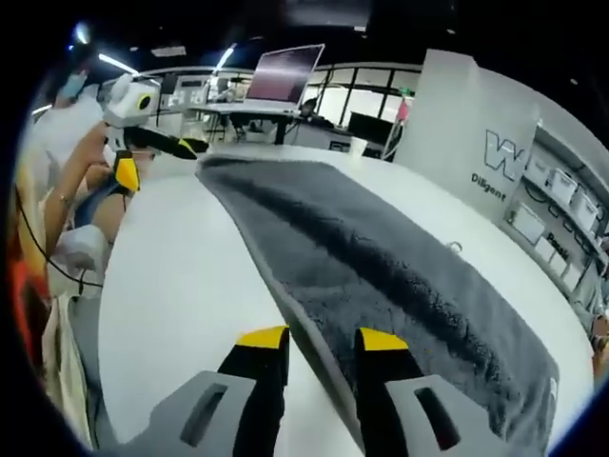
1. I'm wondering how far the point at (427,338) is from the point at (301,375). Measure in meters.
Roughly 0.107 m in a straight line.
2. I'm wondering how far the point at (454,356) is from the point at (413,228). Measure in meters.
Roughly 0.231 m in a straight line.
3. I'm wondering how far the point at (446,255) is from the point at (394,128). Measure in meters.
Roughly 2.710 m in a straight line.
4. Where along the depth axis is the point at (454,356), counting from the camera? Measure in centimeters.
Somewhere near 11.9 cm.
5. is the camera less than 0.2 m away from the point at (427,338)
yes
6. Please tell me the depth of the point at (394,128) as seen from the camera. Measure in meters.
Looks like 2.316 m.
